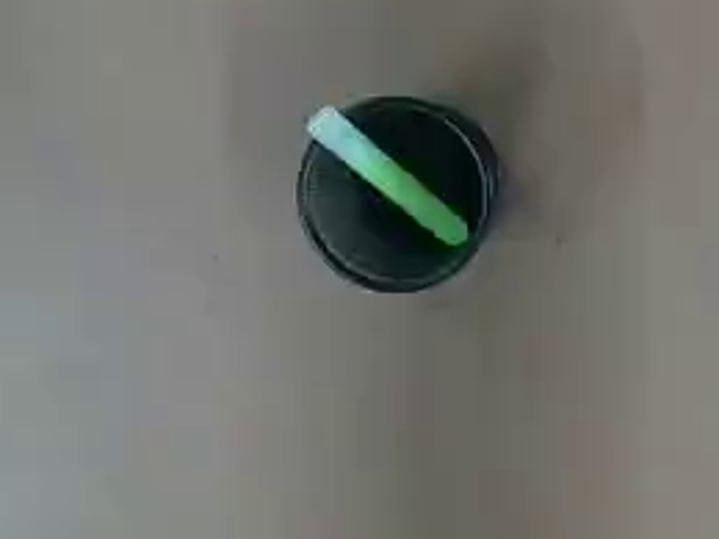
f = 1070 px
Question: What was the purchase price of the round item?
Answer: The purchase price of the round item cannot be determined from the photo.

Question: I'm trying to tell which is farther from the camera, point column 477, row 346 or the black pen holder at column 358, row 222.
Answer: Out of point column 477, row 346 and the black pen holder at column 358, row 222, the one further from the camera is point column 477, row 346.

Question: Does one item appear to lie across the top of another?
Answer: Yes, it does.

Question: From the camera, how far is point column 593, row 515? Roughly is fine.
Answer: In this image, the depth of point column 593, row 515 is roughly 59 centimeters.

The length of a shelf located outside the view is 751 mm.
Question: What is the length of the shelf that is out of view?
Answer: The shelf that is out of view is 751 mm long.

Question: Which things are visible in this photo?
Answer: A slender green and whitish stick-like object and a round black object are visible on a plain greyish-brown surface.

